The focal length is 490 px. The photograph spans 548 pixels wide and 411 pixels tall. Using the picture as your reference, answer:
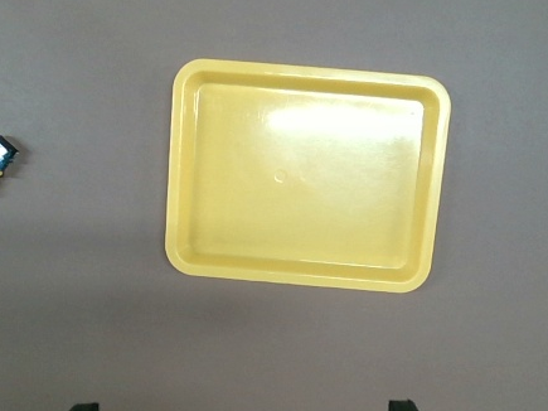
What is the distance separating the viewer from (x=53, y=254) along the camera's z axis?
648mm

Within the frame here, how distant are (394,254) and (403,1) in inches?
12.17

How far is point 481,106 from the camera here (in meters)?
0.604

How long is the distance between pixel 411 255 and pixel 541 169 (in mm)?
193

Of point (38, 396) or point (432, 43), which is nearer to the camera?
point (432, 43)

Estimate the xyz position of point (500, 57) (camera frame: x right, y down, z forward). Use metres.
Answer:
(0.276, -0.180, 0.598)

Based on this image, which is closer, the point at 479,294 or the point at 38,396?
the point at 479,294

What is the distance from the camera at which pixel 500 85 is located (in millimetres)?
601

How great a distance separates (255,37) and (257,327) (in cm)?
36.9

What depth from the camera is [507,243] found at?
617mm

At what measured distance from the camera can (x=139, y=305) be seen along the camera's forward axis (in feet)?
2.124

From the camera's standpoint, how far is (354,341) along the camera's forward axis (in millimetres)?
637

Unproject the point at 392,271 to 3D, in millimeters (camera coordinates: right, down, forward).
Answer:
(152, 85, 623)

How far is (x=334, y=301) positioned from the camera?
24.96 inches

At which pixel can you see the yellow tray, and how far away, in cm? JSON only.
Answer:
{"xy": [305, 175], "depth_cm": 62.3}

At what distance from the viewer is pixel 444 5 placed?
1.956 ft

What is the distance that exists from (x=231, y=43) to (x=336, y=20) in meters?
0.132

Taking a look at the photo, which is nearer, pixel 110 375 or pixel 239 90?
pixel 239 90
